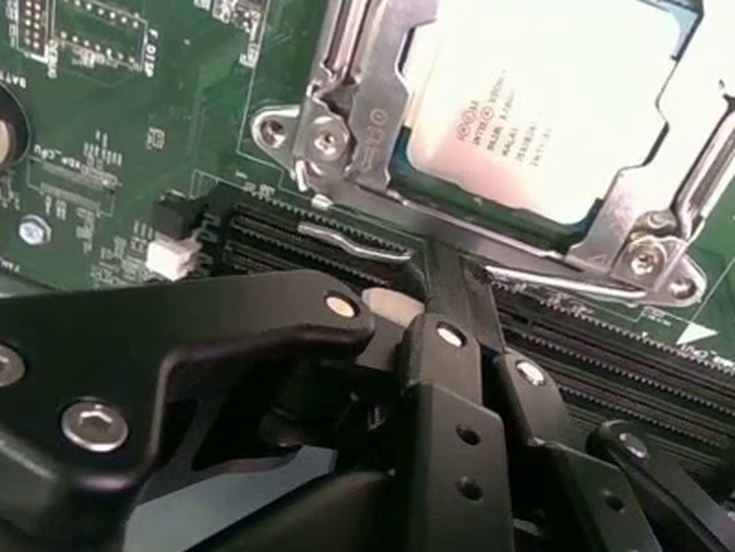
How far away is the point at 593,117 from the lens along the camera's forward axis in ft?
0.453

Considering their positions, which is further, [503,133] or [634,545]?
[503,133]

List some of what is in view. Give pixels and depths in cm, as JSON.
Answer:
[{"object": "cpu", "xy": [553, 71], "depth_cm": 13.5}]

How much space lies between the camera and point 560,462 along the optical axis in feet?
0.316

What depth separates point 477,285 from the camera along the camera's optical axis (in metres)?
0.146

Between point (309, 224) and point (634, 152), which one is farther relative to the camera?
point (309, 224)

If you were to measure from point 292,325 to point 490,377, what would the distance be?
0.039 metres

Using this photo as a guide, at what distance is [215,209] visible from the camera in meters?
0.160

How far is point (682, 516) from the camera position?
0.334 ft

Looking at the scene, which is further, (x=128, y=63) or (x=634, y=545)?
(x=128, y=63)

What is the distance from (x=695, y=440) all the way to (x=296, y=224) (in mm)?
109

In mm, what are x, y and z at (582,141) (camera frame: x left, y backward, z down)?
(-41, -141, -26)

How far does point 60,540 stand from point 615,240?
4.67 inches

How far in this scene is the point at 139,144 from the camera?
0.169m

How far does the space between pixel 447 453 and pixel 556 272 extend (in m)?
0.085

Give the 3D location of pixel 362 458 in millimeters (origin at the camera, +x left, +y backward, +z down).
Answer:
(1, -103, 26)

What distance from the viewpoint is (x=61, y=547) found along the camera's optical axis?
0.068 metres

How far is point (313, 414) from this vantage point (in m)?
0.108
